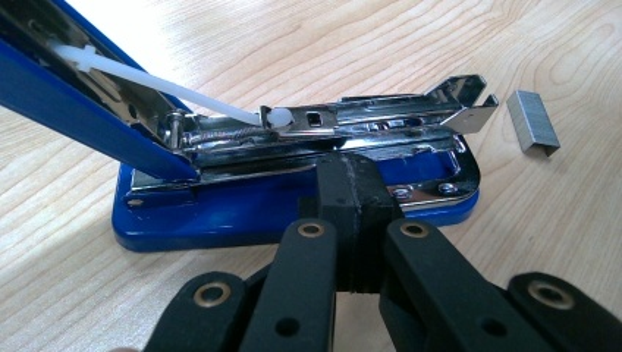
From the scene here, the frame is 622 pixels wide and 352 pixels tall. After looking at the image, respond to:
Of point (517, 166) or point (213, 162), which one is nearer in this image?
point (213, 162)

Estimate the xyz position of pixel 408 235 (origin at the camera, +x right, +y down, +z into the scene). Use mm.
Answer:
(21, 13, 68)

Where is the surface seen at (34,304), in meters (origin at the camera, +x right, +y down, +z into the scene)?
(-0.083, 0.038, 0.095)

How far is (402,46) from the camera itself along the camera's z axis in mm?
190

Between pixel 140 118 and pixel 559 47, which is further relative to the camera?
pixel 559 47

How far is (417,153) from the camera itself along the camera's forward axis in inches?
4.43

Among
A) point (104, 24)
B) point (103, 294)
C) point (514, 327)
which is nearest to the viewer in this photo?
point (514, 327)

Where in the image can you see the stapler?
(294, 198)

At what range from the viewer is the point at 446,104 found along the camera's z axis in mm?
109

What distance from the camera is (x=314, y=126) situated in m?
0.10

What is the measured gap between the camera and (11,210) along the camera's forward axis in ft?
0.36

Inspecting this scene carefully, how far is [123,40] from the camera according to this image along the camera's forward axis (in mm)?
168

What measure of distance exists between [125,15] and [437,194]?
19.3 cm

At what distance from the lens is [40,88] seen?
6.3 cm

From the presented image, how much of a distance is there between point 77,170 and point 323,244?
0.11 m

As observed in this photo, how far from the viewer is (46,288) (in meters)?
0.10

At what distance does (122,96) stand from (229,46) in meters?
0.10

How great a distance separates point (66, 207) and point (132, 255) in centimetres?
3.3
